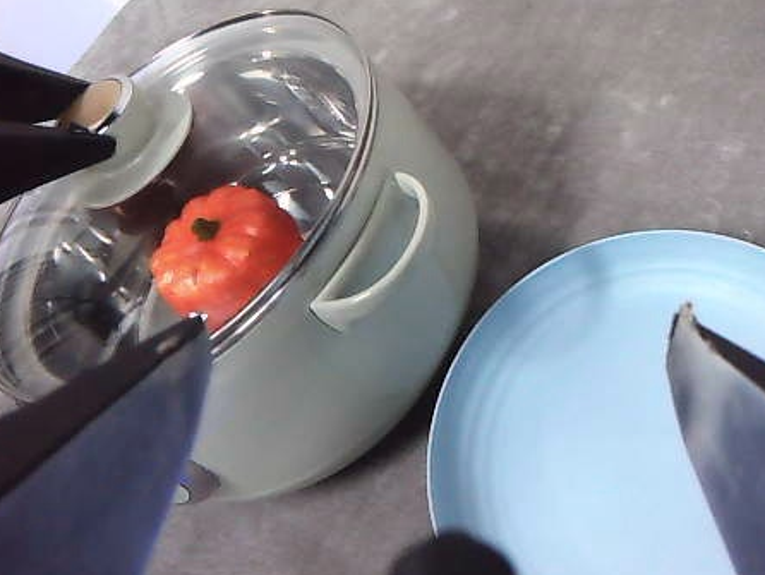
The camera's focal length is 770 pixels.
Q: Suppose the plate at pixel (633,409) gets bumped leftward in the photo. Does that move it toward the centre?
a) no
b) yes
A: b
Q: Suppose a half-photo thumbnail must include the pumpkin. Which half, left or right, should it show?
a) left
b) right
A: a
Q: With pixel rows counted downward from the top edge, which has the smaller row number, the pumpkin or the lid?
a) the pumpkin
b) the lid
A: b
Q: Which sideways error, right or left from the camera's view, does the gripper have when the lid is the reference?
a) right
b) left
A: a
